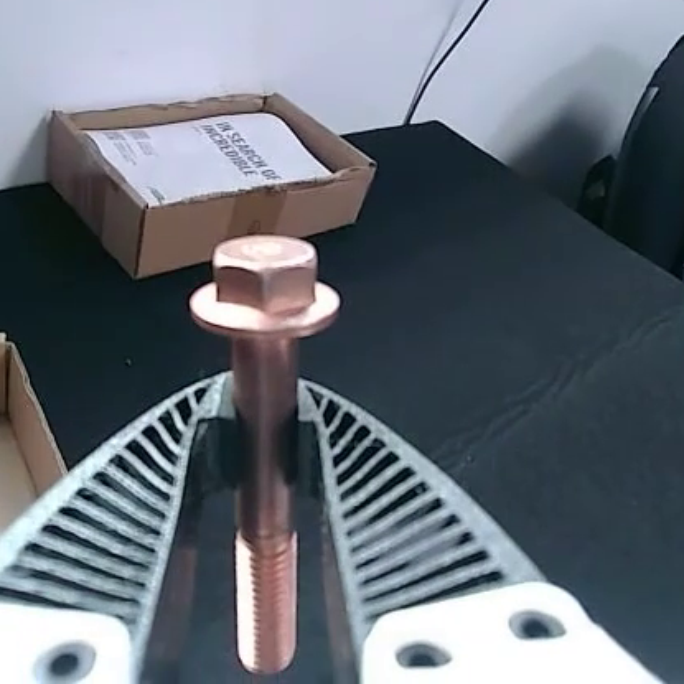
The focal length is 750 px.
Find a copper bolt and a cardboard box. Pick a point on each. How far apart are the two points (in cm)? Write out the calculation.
Copper bolt: at (264, 300), depth: about 10.9 cm
Cardboard box: at (154, 239), depth: about 42.2 cm
Difference across the image: about 9.1 cm
Depth difference = 42.2 - 10.9 = 31.3 cm
Straight-line distance = sqrt(difference across the image^2 + depth difference^2) = sqrt(9.1^2 + 31.3^2) = 32.6 cm
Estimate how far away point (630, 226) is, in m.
0.963
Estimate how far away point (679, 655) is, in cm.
35.0
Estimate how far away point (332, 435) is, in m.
0.110
